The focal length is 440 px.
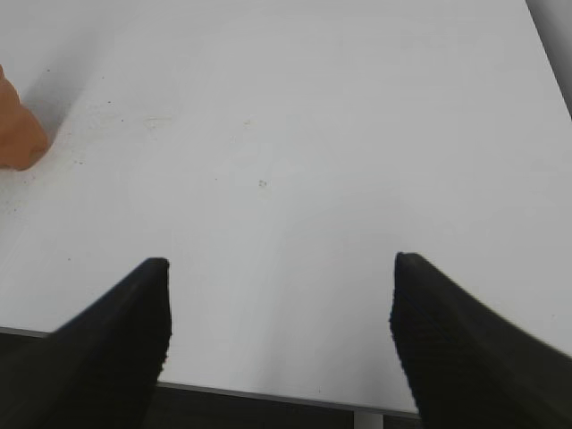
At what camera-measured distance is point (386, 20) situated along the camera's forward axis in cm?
56.2

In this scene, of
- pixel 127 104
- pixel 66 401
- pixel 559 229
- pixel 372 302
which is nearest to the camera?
pixel 66 401

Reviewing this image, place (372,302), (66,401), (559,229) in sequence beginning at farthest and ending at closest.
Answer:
(559,229) > (372,302) > (66,401)

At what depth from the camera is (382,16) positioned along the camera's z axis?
567 mm

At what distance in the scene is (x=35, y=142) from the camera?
414 mm

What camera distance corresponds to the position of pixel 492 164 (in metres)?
0.42

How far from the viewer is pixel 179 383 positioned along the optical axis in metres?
0.31

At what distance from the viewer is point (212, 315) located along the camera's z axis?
1.102ft

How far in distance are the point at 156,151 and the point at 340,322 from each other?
242 millimetres

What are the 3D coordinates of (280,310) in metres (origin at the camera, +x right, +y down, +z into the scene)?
(-0.006, 0.087, 0.338)

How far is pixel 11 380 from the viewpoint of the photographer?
67mm

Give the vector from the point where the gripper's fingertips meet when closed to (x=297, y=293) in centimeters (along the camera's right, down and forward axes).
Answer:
(0.8, 5.0, 22.6)

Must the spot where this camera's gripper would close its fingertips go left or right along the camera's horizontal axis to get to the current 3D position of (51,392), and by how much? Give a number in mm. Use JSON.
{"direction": "left", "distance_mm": 33}

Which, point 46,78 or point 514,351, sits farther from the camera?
point 46,78

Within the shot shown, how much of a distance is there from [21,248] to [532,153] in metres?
0.47

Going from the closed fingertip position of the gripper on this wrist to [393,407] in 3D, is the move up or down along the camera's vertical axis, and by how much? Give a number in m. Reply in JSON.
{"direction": "down", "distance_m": 0.117}

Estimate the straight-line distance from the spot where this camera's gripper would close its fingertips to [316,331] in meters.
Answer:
0.22

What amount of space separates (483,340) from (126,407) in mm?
71

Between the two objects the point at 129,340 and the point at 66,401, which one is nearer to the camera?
the point at 66,401

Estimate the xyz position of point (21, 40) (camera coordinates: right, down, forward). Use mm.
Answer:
(-325, -192, 539)

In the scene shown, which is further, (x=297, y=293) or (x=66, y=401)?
(x=297, y=293)

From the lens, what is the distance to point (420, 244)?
0.37 meters

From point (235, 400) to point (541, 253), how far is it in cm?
27.1

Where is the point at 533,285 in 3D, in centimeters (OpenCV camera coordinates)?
(19.4, 6.9, 35.0)

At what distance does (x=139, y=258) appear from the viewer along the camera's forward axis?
36.5cm

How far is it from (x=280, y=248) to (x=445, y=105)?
24.7cm

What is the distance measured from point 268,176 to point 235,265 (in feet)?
0.32
